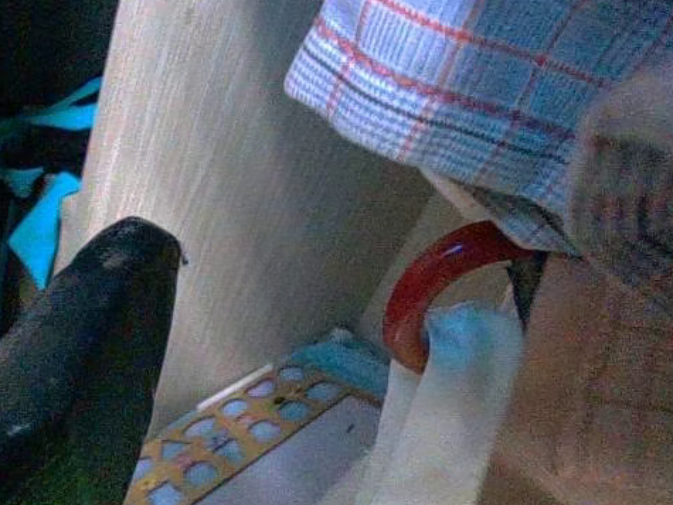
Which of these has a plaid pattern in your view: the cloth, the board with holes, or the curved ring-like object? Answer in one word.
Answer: Cloth
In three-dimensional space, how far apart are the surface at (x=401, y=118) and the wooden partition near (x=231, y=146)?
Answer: 329 mm
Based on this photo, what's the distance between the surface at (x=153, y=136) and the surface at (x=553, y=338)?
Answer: 318 mm
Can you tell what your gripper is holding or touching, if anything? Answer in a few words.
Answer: Not clear from this view
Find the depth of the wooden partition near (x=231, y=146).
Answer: 388 mm
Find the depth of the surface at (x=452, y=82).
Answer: 70 mm
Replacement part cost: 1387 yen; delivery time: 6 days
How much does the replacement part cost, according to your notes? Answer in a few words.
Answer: 1387 yen
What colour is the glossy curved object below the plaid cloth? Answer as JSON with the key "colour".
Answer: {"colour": "red"}
